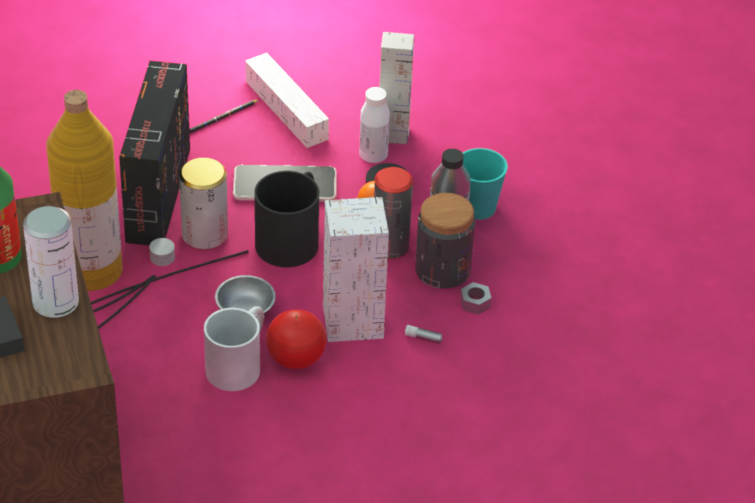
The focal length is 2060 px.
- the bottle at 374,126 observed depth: 3.02m
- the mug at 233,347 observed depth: 2.67m
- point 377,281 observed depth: 2.73m
